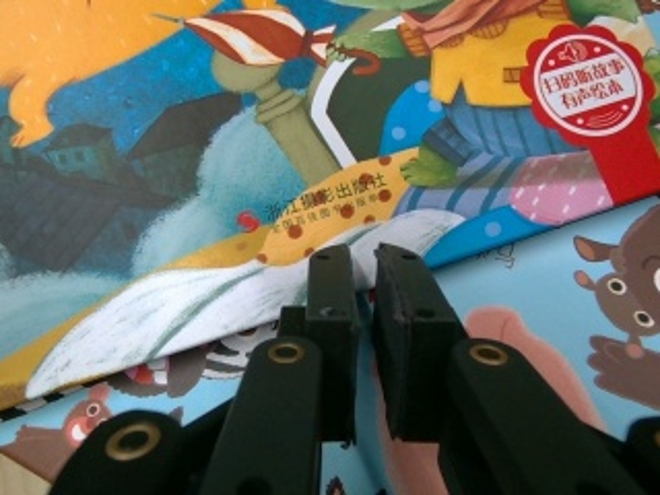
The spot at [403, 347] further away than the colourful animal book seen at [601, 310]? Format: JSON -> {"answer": false}
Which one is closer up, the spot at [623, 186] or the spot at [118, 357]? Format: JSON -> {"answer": "spot at [118, 357]"}
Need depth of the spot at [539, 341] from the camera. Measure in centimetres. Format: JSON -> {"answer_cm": 10.8}
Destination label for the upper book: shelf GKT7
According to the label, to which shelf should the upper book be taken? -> The upper book should be taken to shelf GKT7.
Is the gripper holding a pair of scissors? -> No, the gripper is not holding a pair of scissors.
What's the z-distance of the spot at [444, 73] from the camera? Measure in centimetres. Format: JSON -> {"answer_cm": 11.2}
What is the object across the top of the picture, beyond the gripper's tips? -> An illustrated children's book
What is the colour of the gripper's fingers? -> Black
